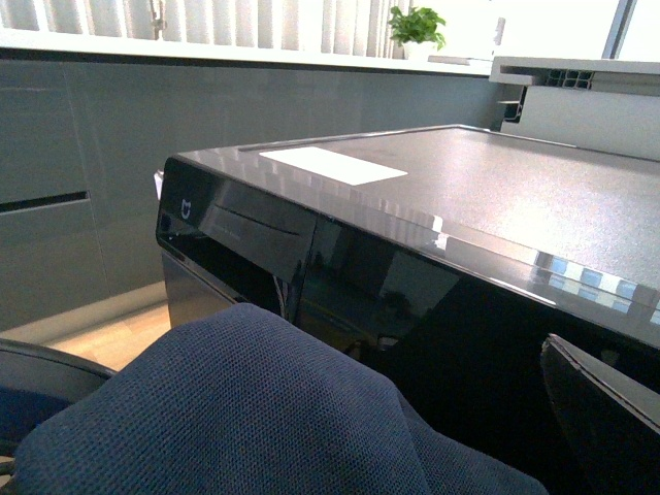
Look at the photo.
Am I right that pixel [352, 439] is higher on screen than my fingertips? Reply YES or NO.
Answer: NO.
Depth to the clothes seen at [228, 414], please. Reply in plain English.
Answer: The clothes seen at [228, 414] appears at a camera distance of 85mm.
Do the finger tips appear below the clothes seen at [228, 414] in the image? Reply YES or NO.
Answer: NO.
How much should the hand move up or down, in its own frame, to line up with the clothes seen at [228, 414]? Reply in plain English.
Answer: The vertical component of the clothes seen at [228, 414]'s offset from the gripper axis, in the wrist image, is 2mm down.
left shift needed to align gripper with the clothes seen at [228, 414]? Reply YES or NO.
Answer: YES
